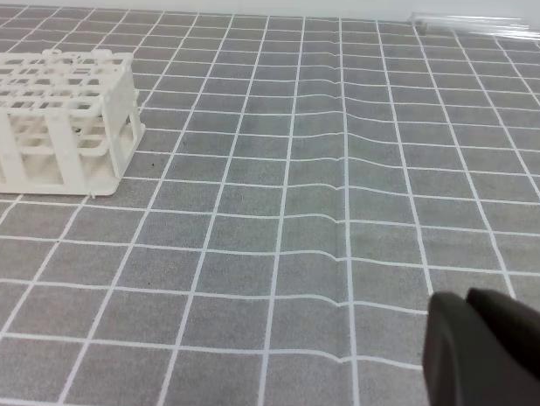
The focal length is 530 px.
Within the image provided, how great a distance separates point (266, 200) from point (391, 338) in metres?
0.141

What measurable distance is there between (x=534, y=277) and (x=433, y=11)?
48.6cm

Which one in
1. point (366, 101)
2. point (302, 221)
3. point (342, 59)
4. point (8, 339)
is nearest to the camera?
point (8, 339)

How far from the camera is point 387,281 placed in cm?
31.8

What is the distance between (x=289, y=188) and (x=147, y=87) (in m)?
0.221

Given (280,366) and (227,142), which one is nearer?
(280,366)

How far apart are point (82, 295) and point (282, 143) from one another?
21.4 cm

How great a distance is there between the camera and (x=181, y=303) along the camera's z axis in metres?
0.301

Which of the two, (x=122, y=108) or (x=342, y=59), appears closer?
(x=122, y=108)

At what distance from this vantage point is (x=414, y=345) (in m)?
0.280

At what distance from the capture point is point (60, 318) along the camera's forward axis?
291 mm

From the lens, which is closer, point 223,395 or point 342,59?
point 223,395

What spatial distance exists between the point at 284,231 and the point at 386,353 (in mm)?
111

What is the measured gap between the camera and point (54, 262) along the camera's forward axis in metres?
0.326

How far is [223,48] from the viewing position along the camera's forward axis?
62.3 cm

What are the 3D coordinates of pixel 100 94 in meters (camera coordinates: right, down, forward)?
(-0.114, -0.073, 0.362)

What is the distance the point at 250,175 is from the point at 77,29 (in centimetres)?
39.7

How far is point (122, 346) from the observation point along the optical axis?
277 millimetres

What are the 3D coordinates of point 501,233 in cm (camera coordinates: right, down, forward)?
(15.4, 2.0, 35.8)

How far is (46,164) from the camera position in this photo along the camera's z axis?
1.242 feet

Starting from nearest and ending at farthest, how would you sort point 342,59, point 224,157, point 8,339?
point 8,339 → point 224,157 → point 342,59

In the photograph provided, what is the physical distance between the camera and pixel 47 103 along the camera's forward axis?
0.360 meters

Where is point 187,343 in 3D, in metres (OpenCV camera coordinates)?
(-0.044, 0.074, 0.278)
